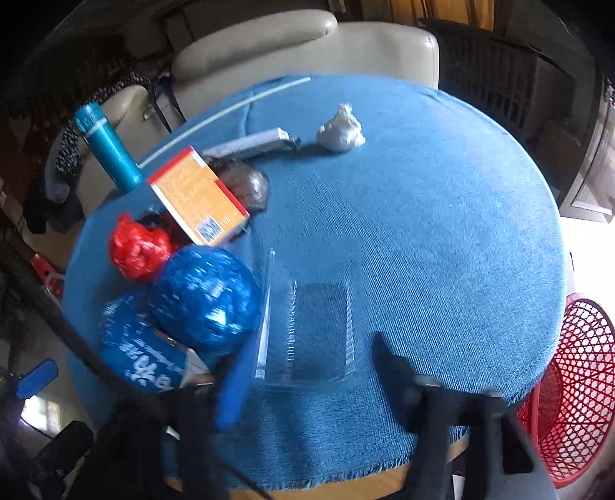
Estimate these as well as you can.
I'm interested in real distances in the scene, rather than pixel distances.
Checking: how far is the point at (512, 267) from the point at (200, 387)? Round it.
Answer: 22 cm
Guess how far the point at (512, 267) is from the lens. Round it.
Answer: 14 cm
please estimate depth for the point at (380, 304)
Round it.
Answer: 15 cm
